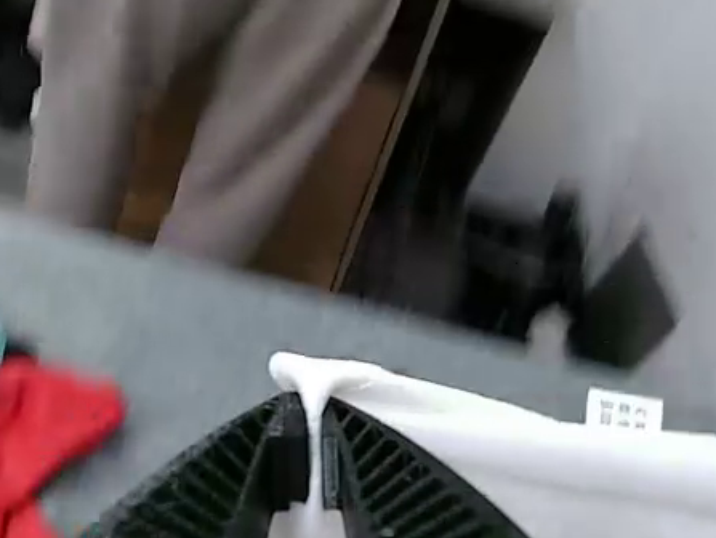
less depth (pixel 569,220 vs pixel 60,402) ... Pixel 60,402
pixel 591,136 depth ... 1.097 metres
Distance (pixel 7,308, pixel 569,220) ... 0.845 metres
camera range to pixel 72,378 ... 0.469 metres
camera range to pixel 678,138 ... 0.936 metres
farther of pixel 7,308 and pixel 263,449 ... Pixel 7,308
